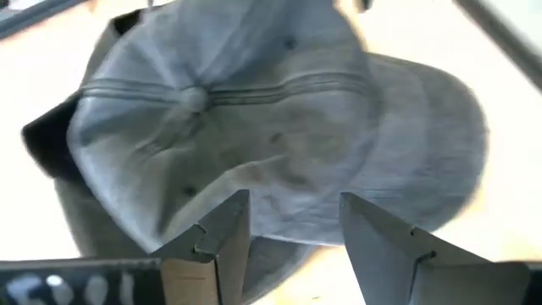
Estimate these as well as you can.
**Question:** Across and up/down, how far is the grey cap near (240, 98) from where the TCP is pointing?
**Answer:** Left: 3.8 cm, up: 2.2 cm.

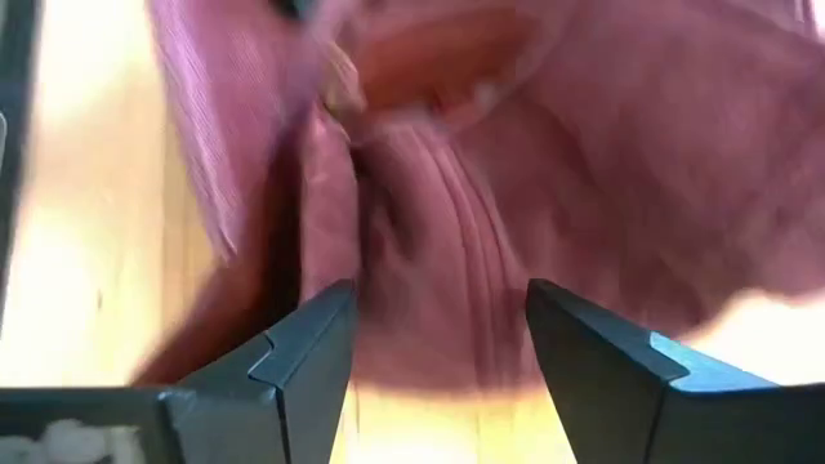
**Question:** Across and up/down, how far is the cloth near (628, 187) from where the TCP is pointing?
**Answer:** Right: 5.5 cm, up: 2.5 cm.

